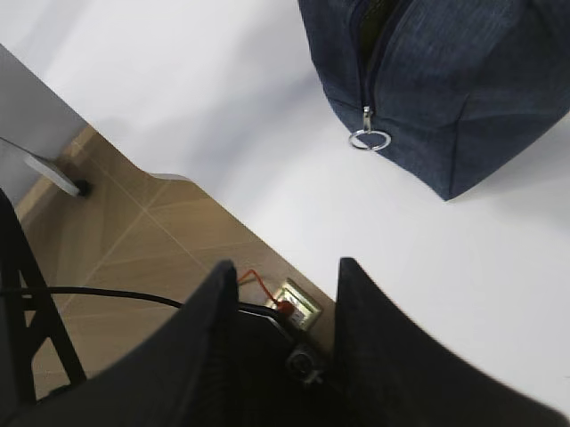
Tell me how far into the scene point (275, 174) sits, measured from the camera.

40.7 cm.

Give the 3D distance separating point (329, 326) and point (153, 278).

53.3 cm.

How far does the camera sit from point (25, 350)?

47.6 cm.

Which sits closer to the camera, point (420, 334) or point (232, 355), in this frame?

Point (420, 334).

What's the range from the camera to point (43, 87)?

127.9 cm.

